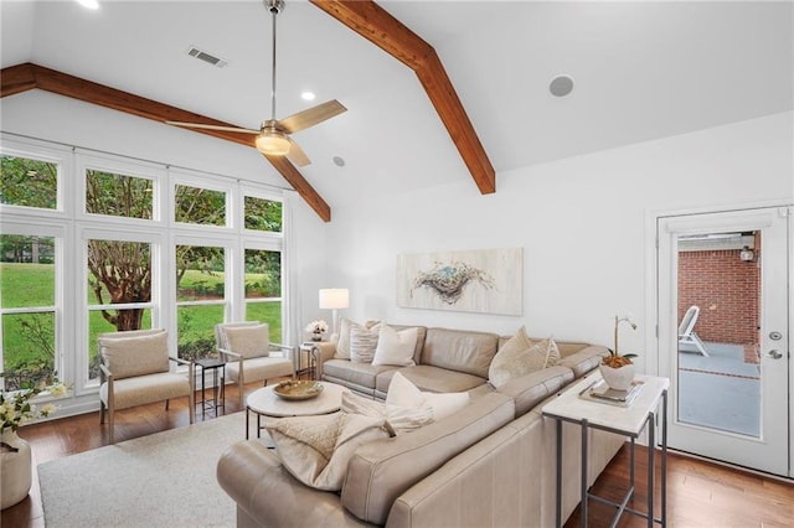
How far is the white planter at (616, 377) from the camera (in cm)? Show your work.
Endpoints: (599, 371), (634, 371)
Physical size ≈ 19.8 cm
Size in the image = 634 - 599 = 35 px
Focal length ≈ 390 px
Distance from the camera = focal length * physical size / size in the image = 390 * 19.8 / 35 = 220.6 cm
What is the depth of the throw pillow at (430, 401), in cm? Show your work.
Endpoints: (390, 380), (468, 403)
Physical size ≈ 38.7 cm
Size in the image = sqrt((468 - 390)^2 + (403 - 380)^2) = 81 px
Distance from the camera = focal length * physical size / size in the image = 390 * 38.7 / 81 = 186.3 cm
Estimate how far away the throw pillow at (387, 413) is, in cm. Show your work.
Endpoints: (341, 403), (432, 422)
Physical size ≈ 39.5 cm
Size in the image = sqrt((432 - 341)^2 + (422 - 403)^2) = 93 px
Distance from the camera = focal length * physical size / size in the image = 390 * 39.5 / 93 = 165.6 cm
